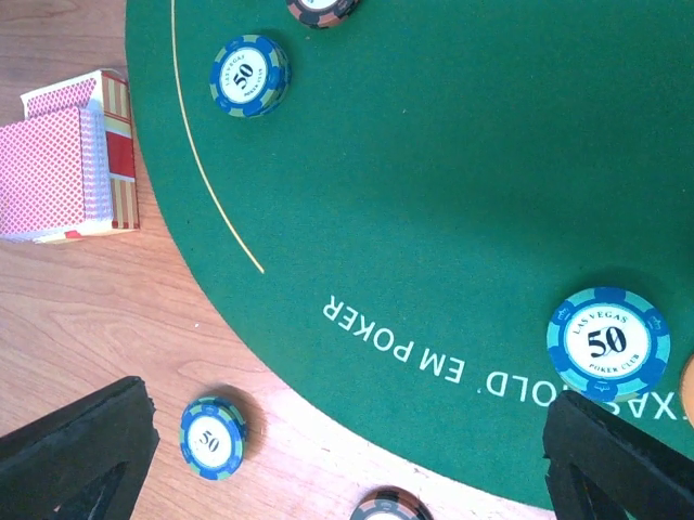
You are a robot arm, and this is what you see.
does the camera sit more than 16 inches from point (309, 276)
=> No.
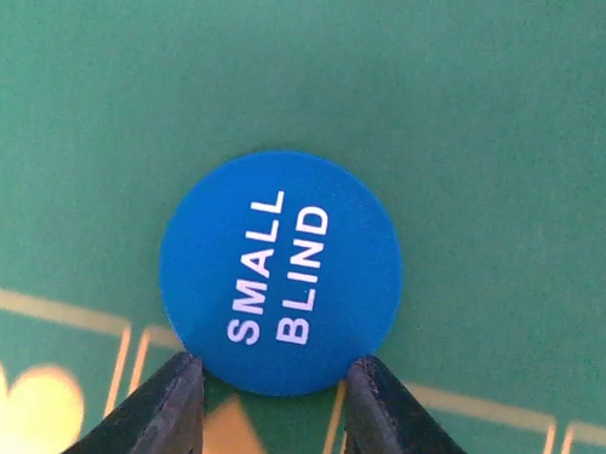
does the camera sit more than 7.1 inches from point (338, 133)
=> No.
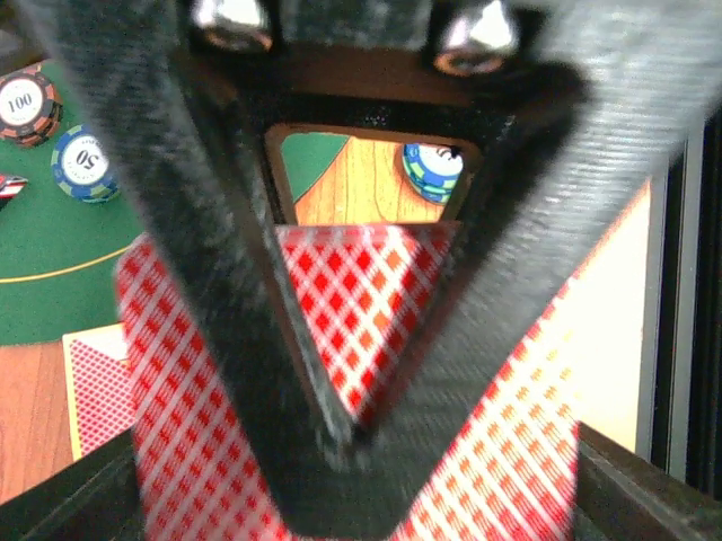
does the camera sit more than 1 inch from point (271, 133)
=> Yes.
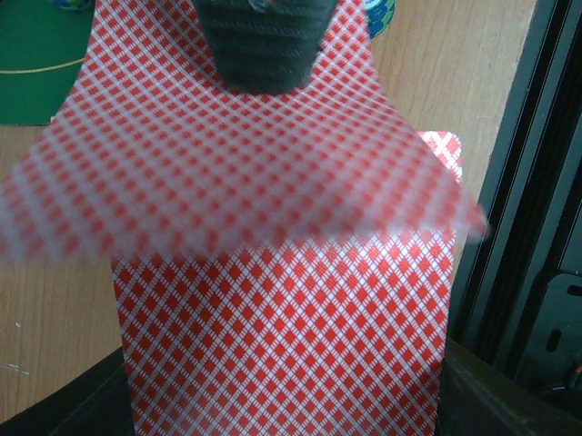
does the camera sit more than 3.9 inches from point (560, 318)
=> Yes.
